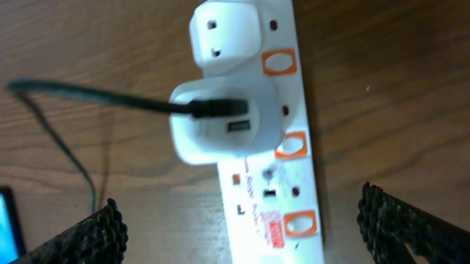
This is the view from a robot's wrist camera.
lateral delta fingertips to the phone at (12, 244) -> 10 in left.
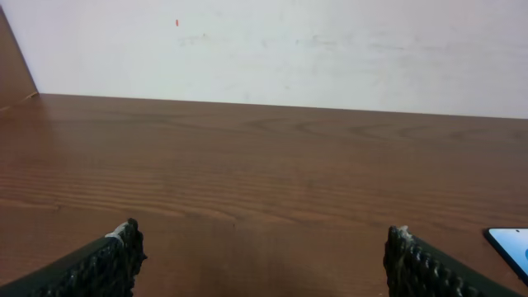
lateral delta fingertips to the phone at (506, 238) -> 11 in right.
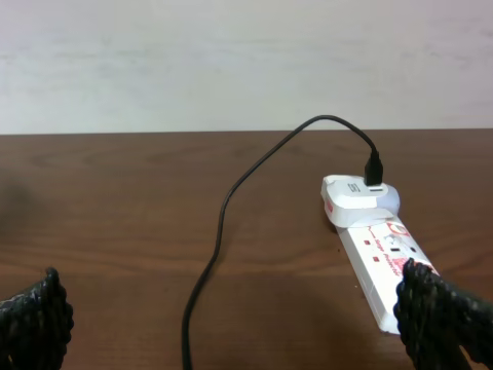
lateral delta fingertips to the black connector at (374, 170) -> 6 in right.
